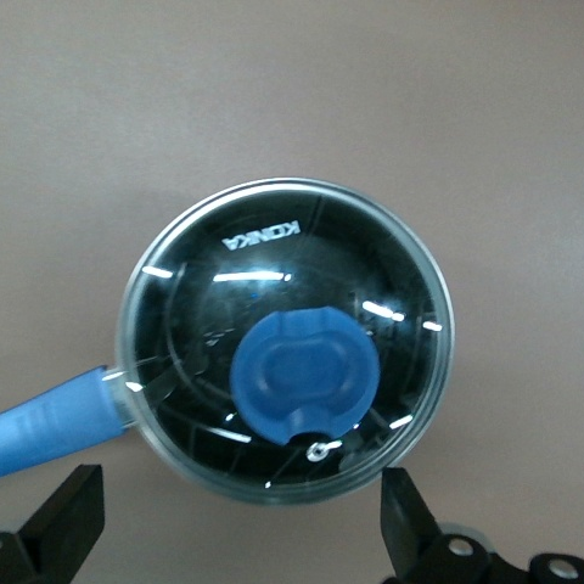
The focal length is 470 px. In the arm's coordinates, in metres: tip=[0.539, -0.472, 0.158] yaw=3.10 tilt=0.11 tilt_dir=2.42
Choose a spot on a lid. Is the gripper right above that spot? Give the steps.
Lid: pixel (287, 325)
Where the gripper would land: (240, 402)
Offset right in the image ~ 0.020 m
Offset up in the image ~ 0.046 m
Image right, in the arm's axes = (cos(yaw), sin(yaw)) = (cos(3.10), sin(3.10)) = (-0.999, 0.042)
Image up, in the arm's axes = (-sin(yaw), cos(yaw)) = (-0.042, -0.999)
Move = offset right * image right + offset up * image up = 0.020 * (-0.999, 0.042) + 0.046 * (-0.042, -0.999) = (-0.022, -0.045) m
Goal = tip + move = (0.539, -0.472) + (-0.022, -0.045) = (0.517, -0.517) m
Length of the move = sqrt((-0.022)**2 + (-0.045)**2) = 0.050 m
Lined up (within 0.02 m)? 0.050 >= 0.02, so no
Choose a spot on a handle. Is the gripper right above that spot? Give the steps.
Handle: pixel (73, 416)
Where the gripper would land: (240, 402)
Offset right in the image ~ -0.085 m
Offset up in the image ~ -0.009 m
Image right, in the arm's axes = (cos(yaw), sin(yaw)) = (cos(3.10), sin(3.10)) = (-0.999, 0.042)
Image up, in the arm's axes = (-sin(yaw), cos(yaw)) = (-0.042, -0.999)
Move = offset right * image right + offset up * image up = -0.085 * (-0.999, 0.042) + (-0.009) * (-0.042, -0.999) = (0.085, 0.005) m
Goal = tip + move = (0.539, -0.472) + (0.085, 0.005) = (0.624, -0.467) m
Length of the move = sqrt(0.085**2 + 0.005**2) = 0.085 m
Lined up (within 0.02 m)? 0.085 >= 0.02, so no
